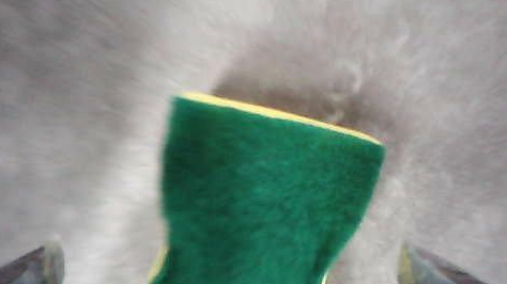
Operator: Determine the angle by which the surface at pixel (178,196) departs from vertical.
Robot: 72 deg
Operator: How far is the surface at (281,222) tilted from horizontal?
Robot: 9 deg
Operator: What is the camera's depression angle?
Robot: 85 deg
